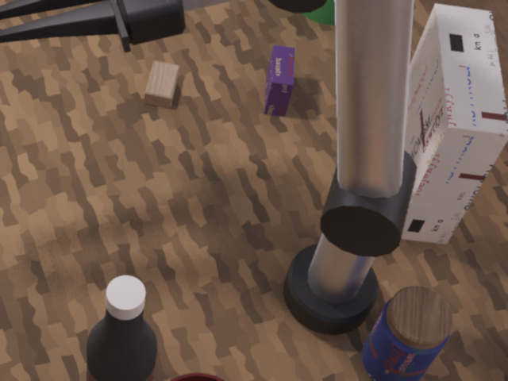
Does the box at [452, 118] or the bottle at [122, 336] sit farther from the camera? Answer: box
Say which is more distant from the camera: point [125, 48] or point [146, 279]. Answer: point [146, 279]
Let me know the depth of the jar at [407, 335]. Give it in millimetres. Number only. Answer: 877
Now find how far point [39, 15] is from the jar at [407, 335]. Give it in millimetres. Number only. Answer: 633
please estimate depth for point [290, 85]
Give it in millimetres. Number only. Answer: 1104
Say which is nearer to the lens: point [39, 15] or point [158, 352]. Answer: point [158, 352]
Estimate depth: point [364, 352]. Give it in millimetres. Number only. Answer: 960
